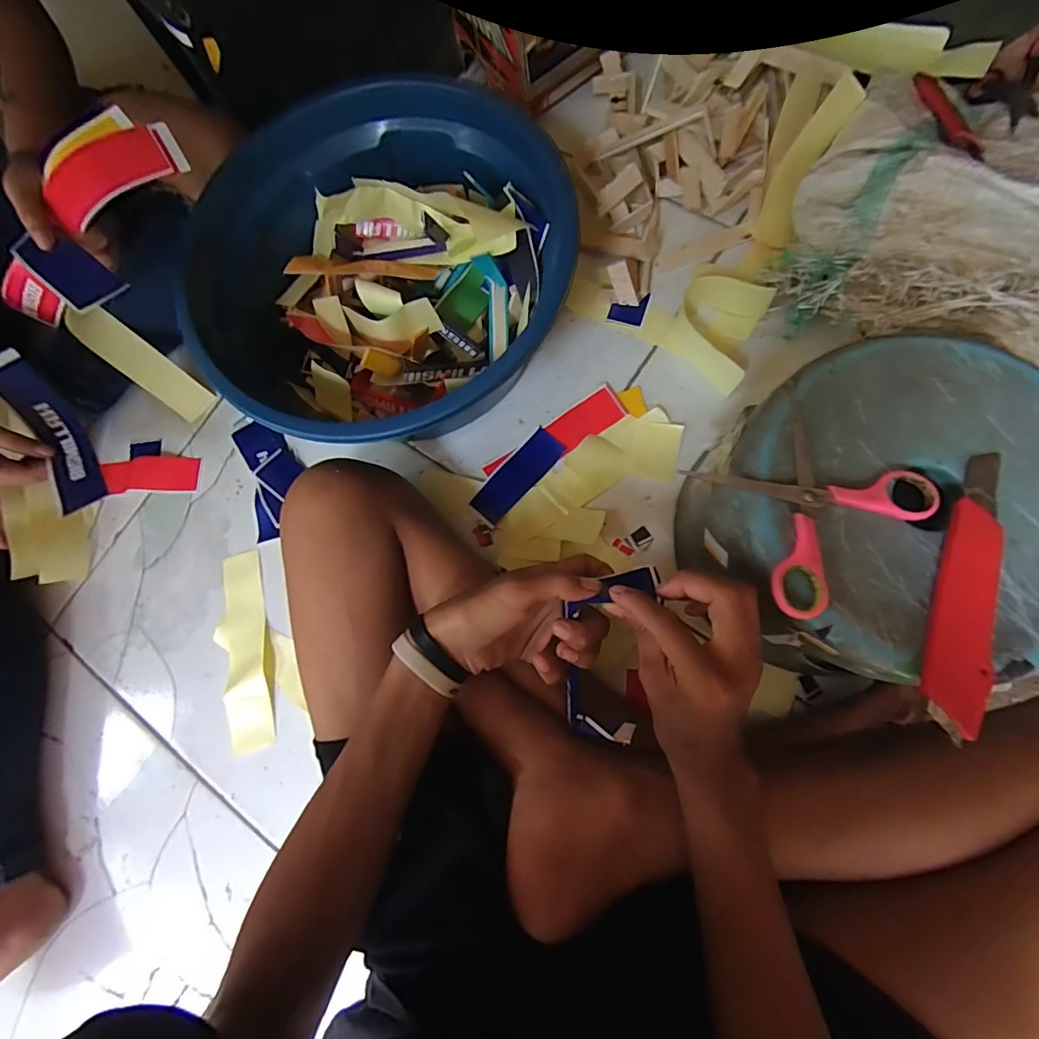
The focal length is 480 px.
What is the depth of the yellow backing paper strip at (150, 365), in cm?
53.2
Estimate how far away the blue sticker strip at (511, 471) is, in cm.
50.3
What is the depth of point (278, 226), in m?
0.411
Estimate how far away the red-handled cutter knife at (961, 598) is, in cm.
28.6
